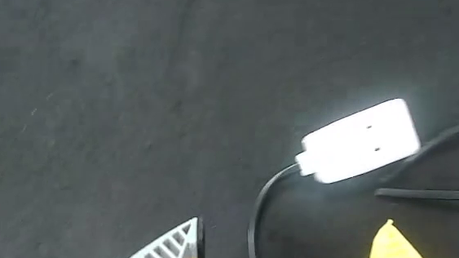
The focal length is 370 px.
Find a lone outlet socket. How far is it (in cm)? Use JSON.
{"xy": [359, 140], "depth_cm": 18.3}
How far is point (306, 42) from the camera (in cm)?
21.6
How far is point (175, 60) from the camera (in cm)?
21.0
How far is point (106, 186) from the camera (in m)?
0.193
